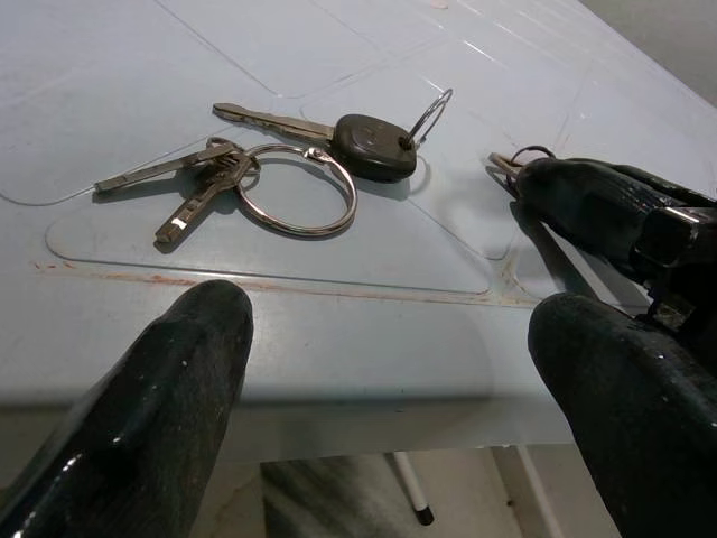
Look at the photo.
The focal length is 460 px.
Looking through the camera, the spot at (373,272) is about fourteen centimetres away.
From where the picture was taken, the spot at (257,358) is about eleven centimetres away.
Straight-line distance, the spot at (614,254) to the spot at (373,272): eight centimetres.
